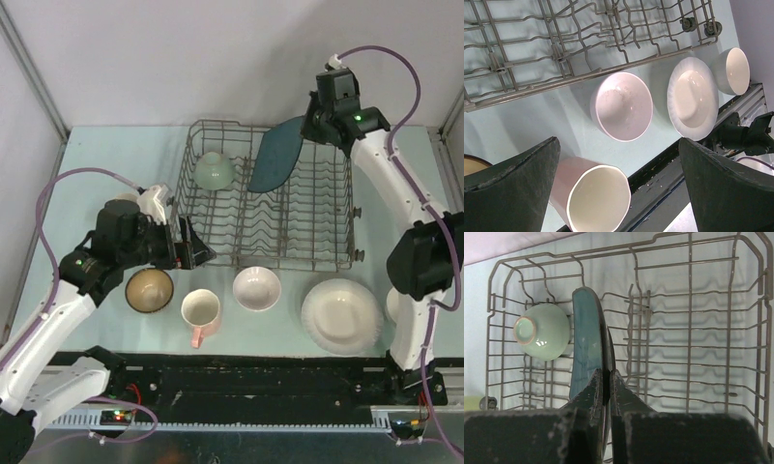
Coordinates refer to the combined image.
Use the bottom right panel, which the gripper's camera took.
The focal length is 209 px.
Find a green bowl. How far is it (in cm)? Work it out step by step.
Position in the image: (543, 331)
Endpoints: (524, 352), (564, 312)
Apparent size = √((564 − 524)² + (352 − 312)²) = 57 px
True size ≈ 10.9 cm
Depth = focal length × true size ÷ apparent size = 209 × 10.9 ÷ 57 = 40.0 cm
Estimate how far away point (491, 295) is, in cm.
39.3
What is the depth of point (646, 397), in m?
0.37
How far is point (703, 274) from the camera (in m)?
0.34
